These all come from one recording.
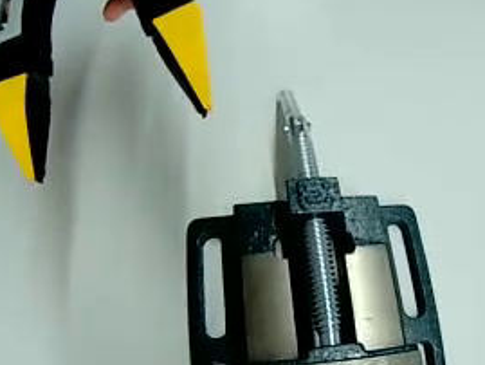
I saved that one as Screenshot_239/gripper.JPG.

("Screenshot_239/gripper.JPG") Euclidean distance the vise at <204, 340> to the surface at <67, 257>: 11 cm
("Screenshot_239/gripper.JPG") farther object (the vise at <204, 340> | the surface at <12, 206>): the surface at <12, 206>
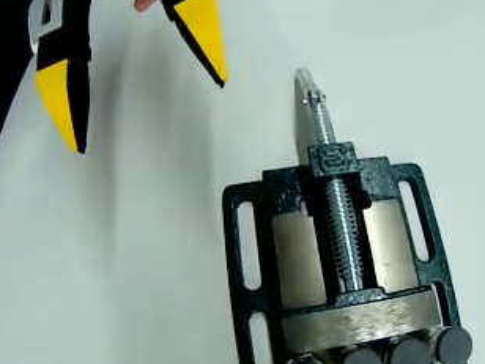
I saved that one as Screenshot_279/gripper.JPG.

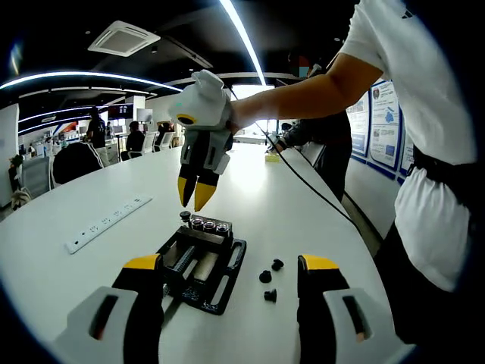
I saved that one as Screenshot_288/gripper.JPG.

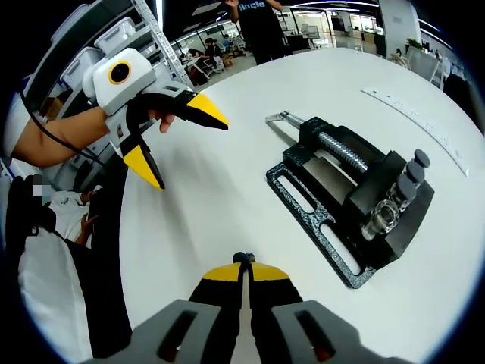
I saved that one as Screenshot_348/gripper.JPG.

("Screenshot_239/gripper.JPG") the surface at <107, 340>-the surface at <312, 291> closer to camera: the surface at <312, 291>
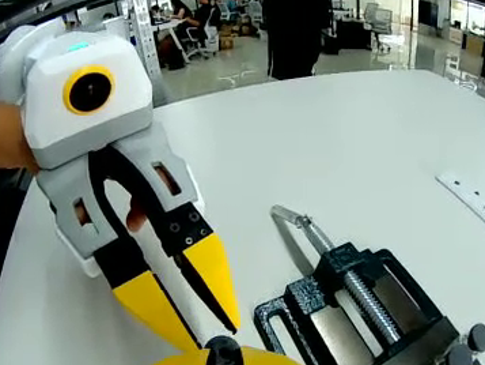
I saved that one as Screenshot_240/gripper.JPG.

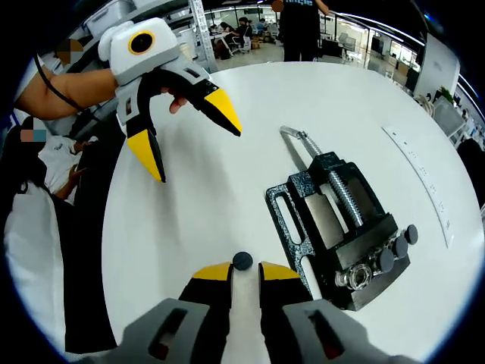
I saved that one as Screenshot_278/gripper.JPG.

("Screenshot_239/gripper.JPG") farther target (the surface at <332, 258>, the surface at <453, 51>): the surface at <453, 51>
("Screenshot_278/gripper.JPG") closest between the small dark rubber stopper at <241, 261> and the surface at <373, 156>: the small dark rubber stopper at <241, 261>
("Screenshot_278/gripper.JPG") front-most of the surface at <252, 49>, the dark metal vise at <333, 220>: the dark metal vise at <333, 220>
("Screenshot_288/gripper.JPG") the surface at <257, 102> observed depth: 24 cm
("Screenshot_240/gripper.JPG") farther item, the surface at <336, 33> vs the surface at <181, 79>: the surface at <336, 33>
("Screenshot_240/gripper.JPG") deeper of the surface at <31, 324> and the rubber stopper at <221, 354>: the surface at <31, 324>
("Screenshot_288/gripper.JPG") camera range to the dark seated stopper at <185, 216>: 25 cm
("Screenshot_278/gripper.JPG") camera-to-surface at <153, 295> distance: 13 cm
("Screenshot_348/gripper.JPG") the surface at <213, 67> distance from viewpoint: 328 cm
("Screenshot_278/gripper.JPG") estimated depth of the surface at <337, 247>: 11 cm
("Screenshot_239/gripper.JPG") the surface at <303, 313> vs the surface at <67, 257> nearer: the surface at <303, 313>
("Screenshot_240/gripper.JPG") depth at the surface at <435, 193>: 30 cm
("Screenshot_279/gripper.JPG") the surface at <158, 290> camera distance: 21 cm
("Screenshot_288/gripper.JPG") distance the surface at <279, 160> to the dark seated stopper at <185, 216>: 91 cm
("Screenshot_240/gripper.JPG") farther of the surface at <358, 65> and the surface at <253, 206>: the surface at <358, 65>
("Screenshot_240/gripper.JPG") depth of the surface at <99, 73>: 12 cm
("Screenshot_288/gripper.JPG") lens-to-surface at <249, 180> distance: 63 cm
